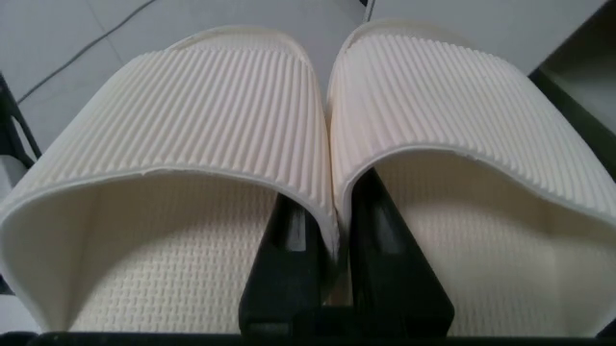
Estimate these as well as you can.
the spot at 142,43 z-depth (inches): 30.9
